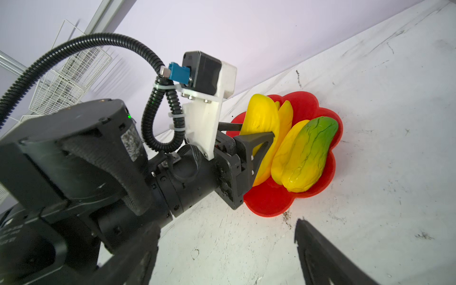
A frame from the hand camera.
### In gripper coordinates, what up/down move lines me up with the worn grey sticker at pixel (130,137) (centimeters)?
3.8 cm up

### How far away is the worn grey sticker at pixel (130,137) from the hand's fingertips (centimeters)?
8.3 cm

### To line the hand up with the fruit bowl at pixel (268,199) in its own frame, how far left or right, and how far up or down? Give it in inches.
3.1 in to the right; 5.2 in down

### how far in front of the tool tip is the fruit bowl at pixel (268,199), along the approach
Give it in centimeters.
14.6 cm

